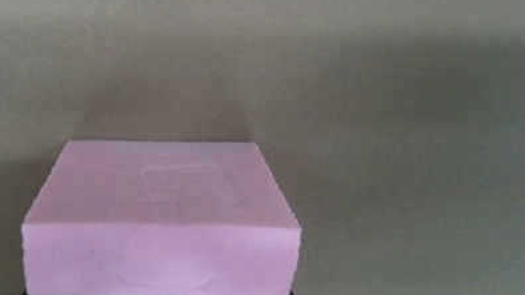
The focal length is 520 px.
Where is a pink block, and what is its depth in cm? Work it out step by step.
Location: (161, 246)
Opposite edges: (25, 280), (291, 280)
Size in the image = 291 - 25 = 266 px
Actual size ≈ 5.7 cm
Depth = focal length * actual size / size in the image = 520 * 5.7 / 266 = 11.1 cm
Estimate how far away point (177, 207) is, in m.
0.12
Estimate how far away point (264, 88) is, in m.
0.17
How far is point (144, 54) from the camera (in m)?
0.16
